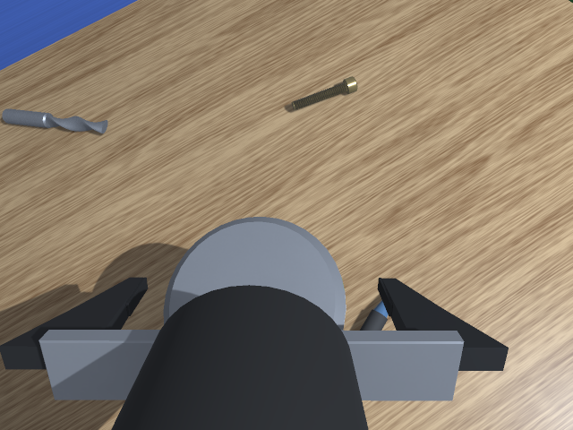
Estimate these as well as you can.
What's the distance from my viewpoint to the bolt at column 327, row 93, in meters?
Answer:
roughly 0.314 m
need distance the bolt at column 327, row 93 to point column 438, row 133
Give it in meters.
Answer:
roughly 0.092 m
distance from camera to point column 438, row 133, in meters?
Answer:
roughly 0.298 m
